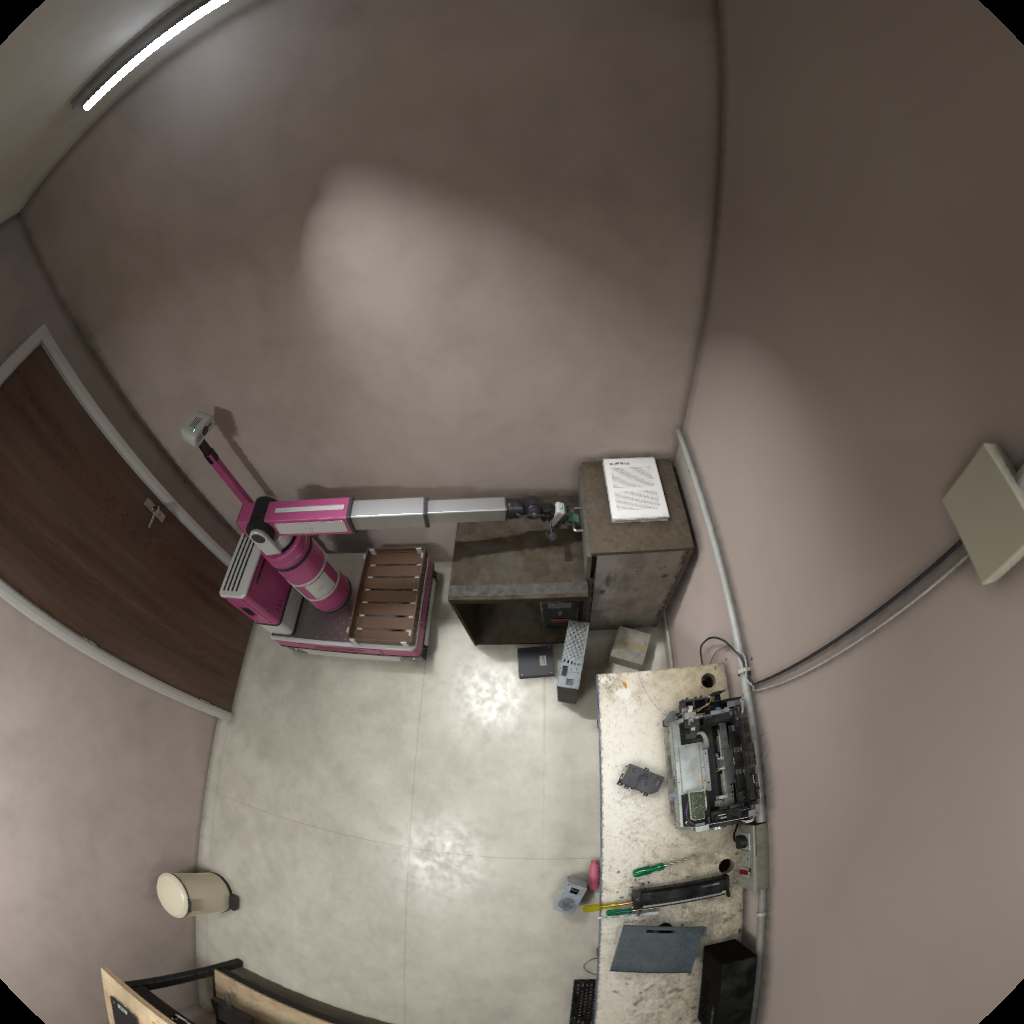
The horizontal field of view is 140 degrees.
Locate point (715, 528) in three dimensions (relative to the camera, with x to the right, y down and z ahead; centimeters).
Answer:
(65.3, 5.3, 123.1)

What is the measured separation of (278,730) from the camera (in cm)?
179.6

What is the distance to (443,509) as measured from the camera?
1.50m

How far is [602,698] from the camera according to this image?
3.649ft

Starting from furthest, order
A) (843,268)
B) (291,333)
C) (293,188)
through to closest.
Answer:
(291,333) → (293,188) → (843,268)

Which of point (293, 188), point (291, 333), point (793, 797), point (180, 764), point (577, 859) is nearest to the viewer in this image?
point (793, 797)

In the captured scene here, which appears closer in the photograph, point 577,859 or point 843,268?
point 843,268

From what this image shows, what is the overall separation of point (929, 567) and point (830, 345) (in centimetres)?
41.6

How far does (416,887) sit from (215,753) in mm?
1376

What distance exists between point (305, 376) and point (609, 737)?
5.133ft

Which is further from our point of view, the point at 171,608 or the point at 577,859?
the point at 171,608

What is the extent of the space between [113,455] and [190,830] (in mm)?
2009

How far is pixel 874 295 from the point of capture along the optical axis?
397 millimetres

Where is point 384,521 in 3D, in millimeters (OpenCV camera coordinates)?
(-469, 35, 1489)

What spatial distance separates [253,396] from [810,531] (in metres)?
1.85

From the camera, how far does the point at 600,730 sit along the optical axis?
105.5 cm

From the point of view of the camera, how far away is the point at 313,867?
1.34m

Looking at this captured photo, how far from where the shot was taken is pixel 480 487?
1832 mm

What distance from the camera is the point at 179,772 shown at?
1.42 m

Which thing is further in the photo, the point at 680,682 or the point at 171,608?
the point at 171,608

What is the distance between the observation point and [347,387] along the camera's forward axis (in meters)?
1.40

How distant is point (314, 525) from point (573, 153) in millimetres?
1478

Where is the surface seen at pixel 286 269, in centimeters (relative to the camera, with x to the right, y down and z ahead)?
(-70.0, -75.3, 101.3)
